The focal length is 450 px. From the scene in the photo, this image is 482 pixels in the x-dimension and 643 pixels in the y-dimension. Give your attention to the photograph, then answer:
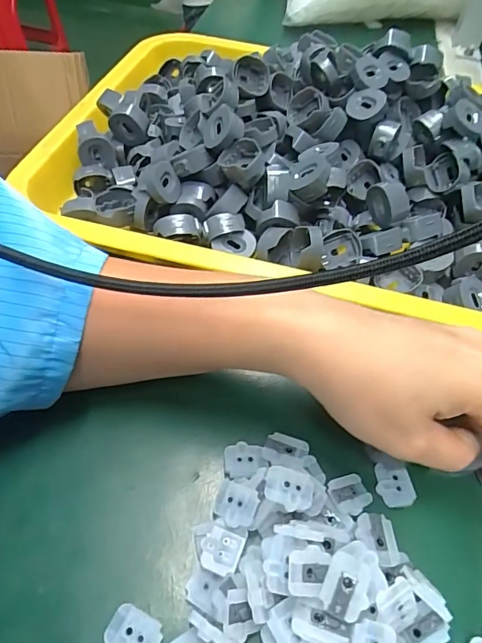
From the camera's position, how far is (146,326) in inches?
7.84

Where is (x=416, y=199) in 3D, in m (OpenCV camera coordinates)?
(0.125, -0.087, 0.322)

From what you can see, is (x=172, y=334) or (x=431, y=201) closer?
(x=172, y=334)

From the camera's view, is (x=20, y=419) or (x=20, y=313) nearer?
(x=20, y=313)

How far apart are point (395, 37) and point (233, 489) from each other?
1.096 feet

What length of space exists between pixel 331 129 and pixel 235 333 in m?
0.199

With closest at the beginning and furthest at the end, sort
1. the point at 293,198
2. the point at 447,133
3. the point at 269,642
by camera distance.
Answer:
the point at 269,642, the point at 293,198, the point at 447,133

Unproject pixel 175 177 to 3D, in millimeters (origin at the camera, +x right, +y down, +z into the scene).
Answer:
(-43, -95, 299)

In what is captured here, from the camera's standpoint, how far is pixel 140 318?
197mm

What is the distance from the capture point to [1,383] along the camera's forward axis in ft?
0.635

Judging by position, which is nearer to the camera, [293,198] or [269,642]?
[269,642]

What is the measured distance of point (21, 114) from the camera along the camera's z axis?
104.8 cm

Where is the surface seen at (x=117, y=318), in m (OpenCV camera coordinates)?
(-0.055, -0.001, 0.199)

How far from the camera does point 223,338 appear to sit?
0.644 feet

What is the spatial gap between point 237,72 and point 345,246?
150 millimetres

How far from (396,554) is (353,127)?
27.1cm

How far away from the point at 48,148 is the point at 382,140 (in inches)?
9.19

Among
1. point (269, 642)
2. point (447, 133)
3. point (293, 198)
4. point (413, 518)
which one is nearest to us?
point (269, 642)

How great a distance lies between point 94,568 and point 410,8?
670mm

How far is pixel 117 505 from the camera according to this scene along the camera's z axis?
20.9 centimetres

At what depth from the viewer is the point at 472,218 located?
0.302 m

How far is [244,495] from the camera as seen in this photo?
0.655 feet

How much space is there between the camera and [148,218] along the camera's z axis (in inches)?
11.85
